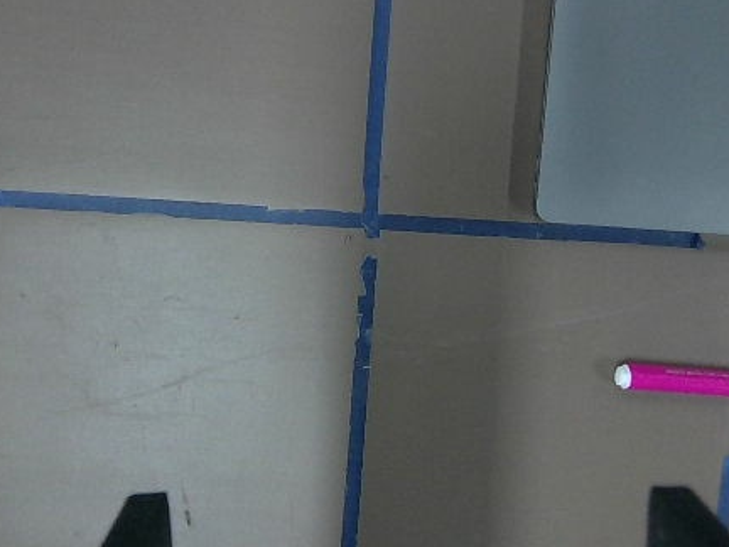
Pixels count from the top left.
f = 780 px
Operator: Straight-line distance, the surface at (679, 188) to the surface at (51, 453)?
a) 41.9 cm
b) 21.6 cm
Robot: a
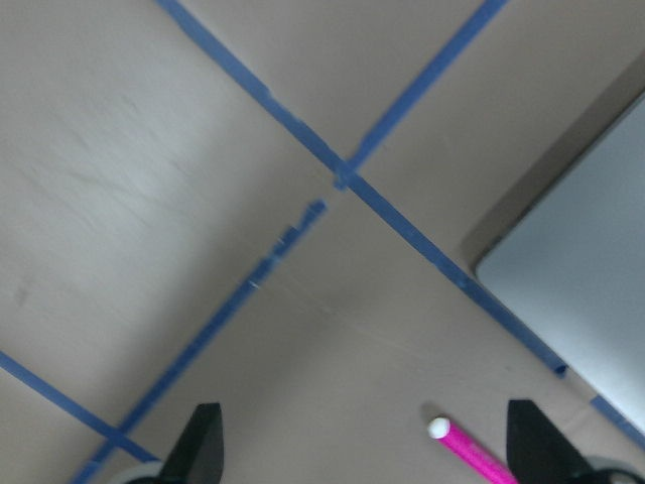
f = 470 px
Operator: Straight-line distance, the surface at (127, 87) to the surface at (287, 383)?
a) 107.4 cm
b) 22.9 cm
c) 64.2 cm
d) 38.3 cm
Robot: b
